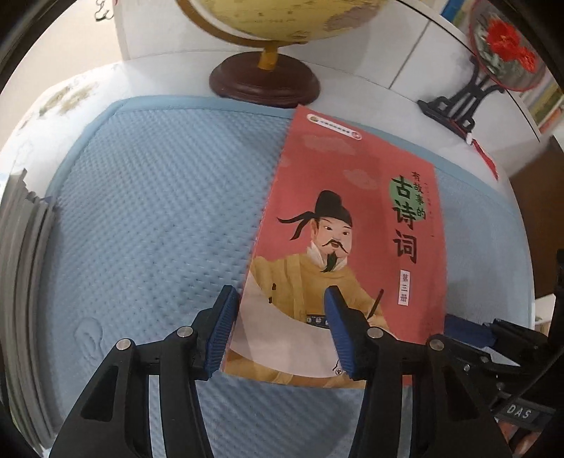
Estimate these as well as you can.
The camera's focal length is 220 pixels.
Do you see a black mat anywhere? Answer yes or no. no
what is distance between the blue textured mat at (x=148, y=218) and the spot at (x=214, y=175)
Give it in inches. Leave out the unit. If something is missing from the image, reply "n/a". 2.1
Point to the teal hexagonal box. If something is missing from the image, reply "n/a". n/a
